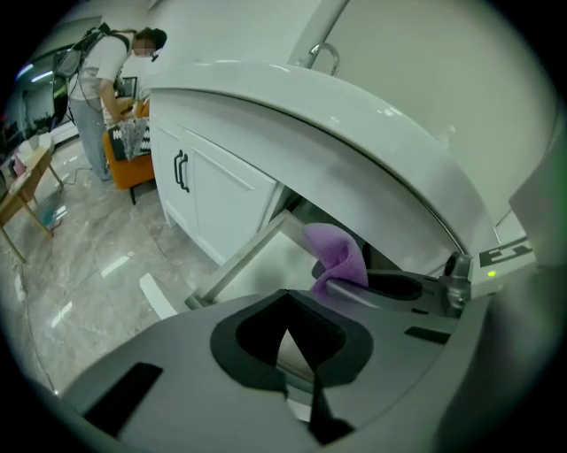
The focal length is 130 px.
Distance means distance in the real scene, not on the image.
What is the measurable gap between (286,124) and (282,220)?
167 millimetres

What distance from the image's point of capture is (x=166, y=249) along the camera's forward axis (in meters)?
0.603

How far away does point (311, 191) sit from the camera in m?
0.183

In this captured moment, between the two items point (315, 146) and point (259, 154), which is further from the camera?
point (259, 154)

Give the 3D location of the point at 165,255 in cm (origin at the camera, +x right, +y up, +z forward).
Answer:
(-66.3, -16.8, 58.5)

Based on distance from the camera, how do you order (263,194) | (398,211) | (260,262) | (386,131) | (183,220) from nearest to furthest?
(386,131), (398,211), (263,194), (260,262), (183,220)

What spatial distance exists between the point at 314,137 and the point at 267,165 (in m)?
0.084

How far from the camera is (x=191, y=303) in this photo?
0.396 feet

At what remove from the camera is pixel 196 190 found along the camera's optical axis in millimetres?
334

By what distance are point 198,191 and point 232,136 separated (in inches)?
8.41

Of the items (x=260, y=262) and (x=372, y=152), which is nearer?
(x=372, y=152)

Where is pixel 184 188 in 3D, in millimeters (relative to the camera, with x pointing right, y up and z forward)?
(-305, 110, 343)

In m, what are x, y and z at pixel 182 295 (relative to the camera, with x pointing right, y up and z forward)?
(-0.495, -0.344, 0.510)

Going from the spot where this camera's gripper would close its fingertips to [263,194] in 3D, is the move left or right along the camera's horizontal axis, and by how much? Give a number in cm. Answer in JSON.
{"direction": "left", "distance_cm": 4.5}

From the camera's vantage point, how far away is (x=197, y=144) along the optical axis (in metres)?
0.242

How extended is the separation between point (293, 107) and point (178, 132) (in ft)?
1.142

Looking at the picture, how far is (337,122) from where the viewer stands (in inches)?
3.82

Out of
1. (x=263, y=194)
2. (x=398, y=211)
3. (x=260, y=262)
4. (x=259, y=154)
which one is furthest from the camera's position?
(x=260, y=262)

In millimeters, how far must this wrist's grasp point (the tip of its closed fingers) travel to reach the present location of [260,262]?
152

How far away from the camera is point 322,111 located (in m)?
0.097

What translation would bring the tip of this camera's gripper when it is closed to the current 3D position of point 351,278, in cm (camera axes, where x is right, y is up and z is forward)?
(5.5, 0.2, 0.6)

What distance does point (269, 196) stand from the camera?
0.225 meters

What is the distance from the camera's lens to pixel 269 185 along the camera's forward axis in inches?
8.24

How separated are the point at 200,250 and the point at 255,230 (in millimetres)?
597

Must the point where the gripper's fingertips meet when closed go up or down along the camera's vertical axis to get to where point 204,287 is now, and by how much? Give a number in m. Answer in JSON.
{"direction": "down", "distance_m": 0.027}

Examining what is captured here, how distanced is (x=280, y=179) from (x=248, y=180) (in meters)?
0.064

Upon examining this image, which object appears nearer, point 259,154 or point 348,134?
point 348,134
